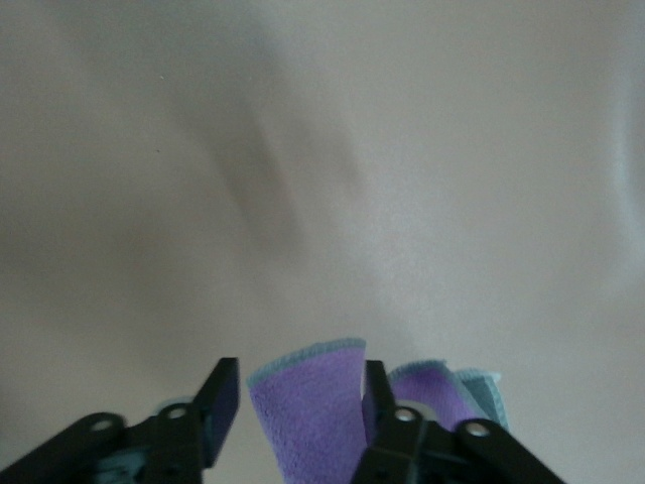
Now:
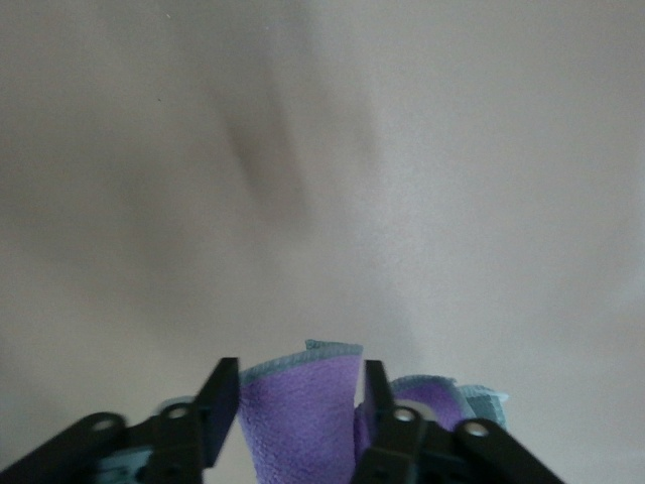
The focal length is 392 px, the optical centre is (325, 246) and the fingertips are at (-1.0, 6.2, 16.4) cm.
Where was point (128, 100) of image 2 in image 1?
[128, 154]
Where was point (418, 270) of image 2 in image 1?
[414, 283]
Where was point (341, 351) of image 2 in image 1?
[346, 344]
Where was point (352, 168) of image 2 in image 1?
[340, 194]
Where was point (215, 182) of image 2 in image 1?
[212, 219]
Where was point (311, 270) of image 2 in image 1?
[312, 294]
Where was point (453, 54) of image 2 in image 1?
[418, 83]
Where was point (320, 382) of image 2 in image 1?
[329, 372]
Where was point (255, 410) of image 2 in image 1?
[271, 403]
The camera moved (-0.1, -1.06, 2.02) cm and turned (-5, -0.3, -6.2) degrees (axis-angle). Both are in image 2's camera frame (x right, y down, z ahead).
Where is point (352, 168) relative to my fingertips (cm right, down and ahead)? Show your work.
Same point in image 1: (340, 194)
Lens distortion: small
Corrected for the turn = (340, 194) rotated by (5, 0.3, 6.2) degrees = (350, 161)
Disparity in y = 161 - 168 = -7 px, too small to triangulate
Estimated depth ≈ 33.3 cm
Right of the camera = (x - centre x) * depth / focal length = (352 - 325) * 33.3 / 392 = 2.3 cm
Down from the camera = (y - centre y) * depth / focal length = (168 - 246) * 33.3 / 392 = -6.6 cm
From the fingertips = (right, down, depth) - fingertips = (2.3, -6.6, 33.3) - (-1.0, 6.2, 16.4) = (3.3, -12.8, 16.9) cm
Would the fingertips close on that exact spot? no
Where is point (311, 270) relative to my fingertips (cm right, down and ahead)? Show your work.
Same point in image 1: (312, 294)
Lens distortion: small
Corrected for the turn = (312, 294) rotated by (5, 0.3, 6.2) degrees = (311, 258)
Disparity in y = 258 - 270 = -12 px
Pixels from centre = 258 - 246 = 12 px
Depth = (focal length * move down - pixels from centre * move ahead) / disparity = (392 * (-1.06) - 12 * 2.02) / (-12) = (-415.52 - 24.24) / (-12) = -439.76 / (-12) = 36.6 cm
Right of the camera = (x - centre x) * depth / focal length = (311 - 325) * 36.6 / 392 = -1.3 cm
Down from the camera = (y - centre y) * depth / focal length = (270 - 246) * 36.6 / 392 = 2.2 cm
From the fingertips = (right, down, depth) - fingertips = (-1.3, 2.2, 36.6) - (-1.0, 6.2, 16.4) = (-0.3, -4.0, 20.2) cm
Would the fingertips close on that exact spot? no
